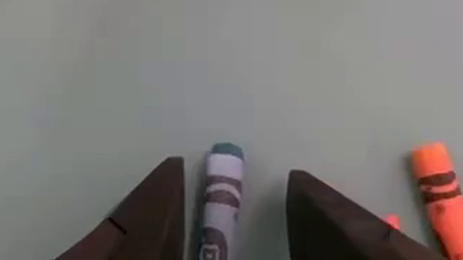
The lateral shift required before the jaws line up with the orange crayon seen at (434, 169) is 4.7 centimetres right.
